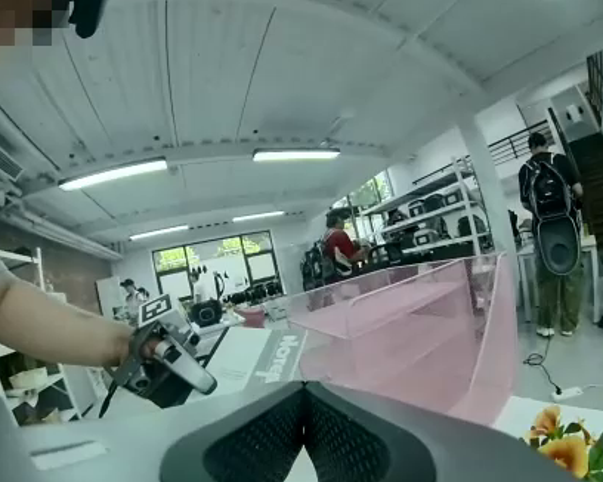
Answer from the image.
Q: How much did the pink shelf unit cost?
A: Can't tell from the photo.
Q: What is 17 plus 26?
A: It's 43.
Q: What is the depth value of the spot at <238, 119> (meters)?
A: 2.42 m
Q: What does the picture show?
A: A wide-angle view of a bright workshop-like room with a clear pink shelf unit up close, an arm holding a device on the left, and people wearing backpack-like gear near storage racks.
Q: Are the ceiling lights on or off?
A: The ceiling lights look switched on.
